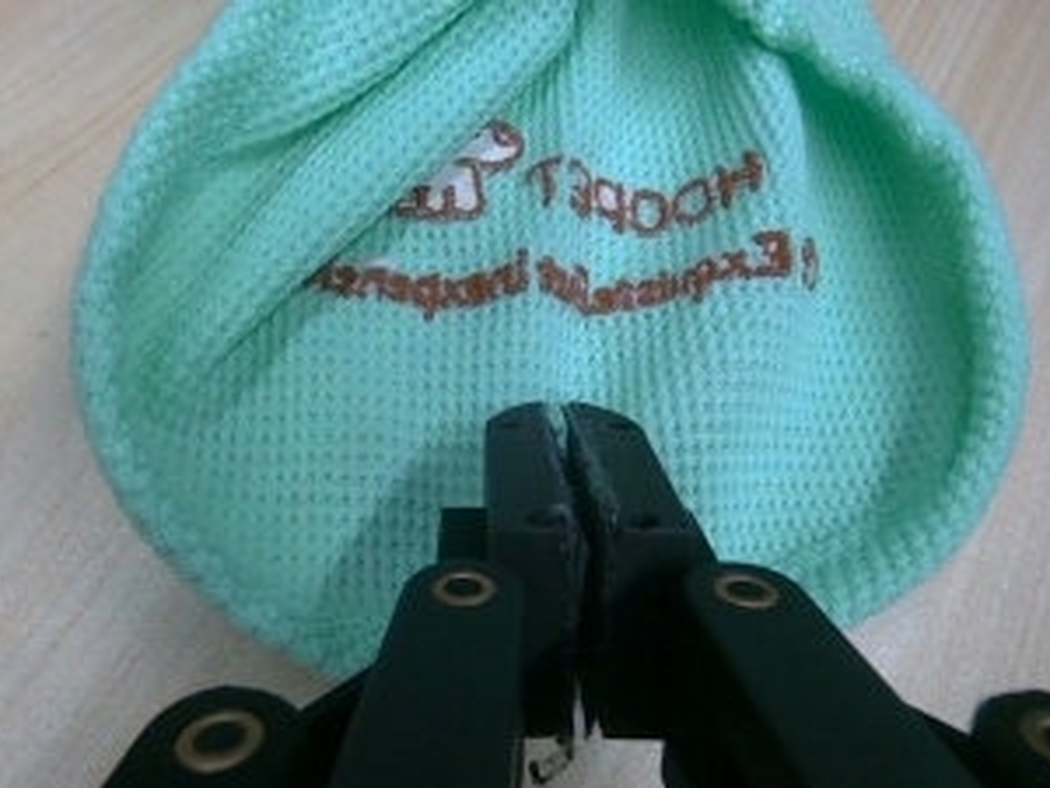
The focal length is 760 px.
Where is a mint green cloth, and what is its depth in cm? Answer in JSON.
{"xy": [631, 204], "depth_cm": 10.8}
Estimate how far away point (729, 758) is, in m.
0.06
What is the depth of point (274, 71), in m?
0.10
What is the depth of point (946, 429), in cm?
10.6
